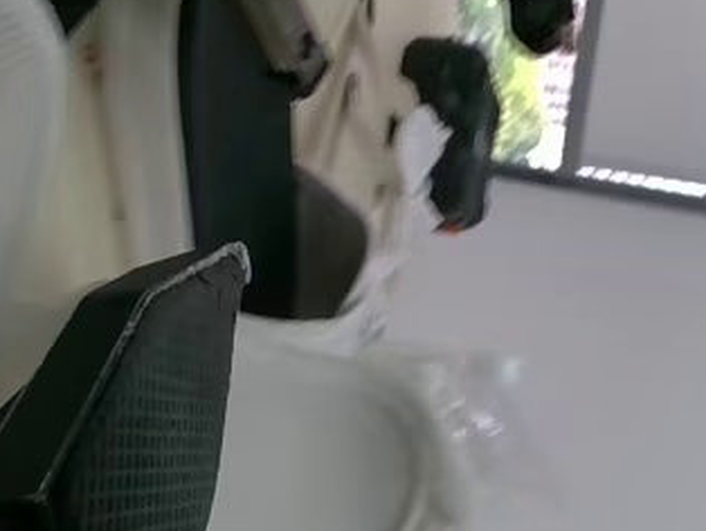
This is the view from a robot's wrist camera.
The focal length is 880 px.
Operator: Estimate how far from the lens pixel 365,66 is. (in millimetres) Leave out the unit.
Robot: 560
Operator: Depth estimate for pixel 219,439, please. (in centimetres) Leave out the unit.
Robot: 9.9
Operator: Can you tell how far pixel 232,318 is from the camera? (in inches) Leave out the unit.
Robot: 4.1
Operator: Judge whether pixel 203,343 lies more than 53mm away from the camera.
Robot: yes
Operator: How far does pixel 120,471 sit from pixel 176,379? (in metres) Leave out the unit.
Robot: 0.015
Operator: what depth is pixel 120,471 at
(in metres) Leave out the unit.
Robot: 0.073
